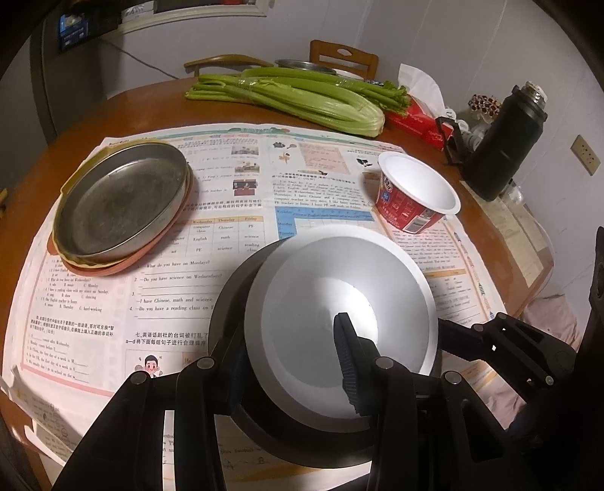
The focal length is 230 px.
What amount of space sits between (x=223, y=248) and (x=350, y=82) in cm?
42.0

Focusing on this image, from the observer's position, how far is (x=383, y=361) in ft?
0.26

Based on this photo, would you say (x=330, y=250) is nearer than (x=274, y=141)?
Yes

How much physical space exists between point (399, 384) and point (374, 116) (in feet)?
1.28

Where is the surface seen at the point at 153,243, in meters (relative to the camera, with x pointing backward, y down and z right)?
(-0.150, -0.012, -0.107)

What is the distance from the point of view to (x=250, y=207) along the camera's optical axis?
214 millimetres

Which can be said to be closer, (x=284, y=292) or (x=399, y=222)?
(x=284, y=292)

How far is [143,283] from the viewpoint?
6.08 inches

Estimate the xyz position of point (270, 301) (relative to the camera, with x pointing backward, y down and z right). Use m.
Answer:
(-0.114, 0.022, -0.014)

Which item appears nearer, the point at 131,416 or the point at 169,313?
the point at 131,416

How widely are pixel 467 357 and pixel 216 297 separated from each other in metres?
0.17

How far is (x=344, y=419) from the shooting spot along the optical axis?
0.09m

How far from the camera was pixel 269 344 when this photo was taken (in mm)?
103

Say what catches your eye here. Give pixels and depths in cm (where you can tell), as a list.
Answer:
- steel plate (121, 204): 16.3 cm
- newspaper (234, 227): 19.9 cm
- red paper bowl (415, 196)
- red tissue box (419, 121): 40.3 cm
- larger dark steel bowl (234, 302): 12.0 cm
- bright silver bowl (340, 302)

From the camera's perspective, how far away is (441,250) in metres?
0.24

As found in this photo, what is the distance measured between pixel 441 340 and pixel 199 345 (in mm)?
156

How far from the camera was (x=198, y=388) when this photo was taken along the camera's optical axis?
0.06 metres

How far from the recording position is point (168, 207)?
0.14 metres
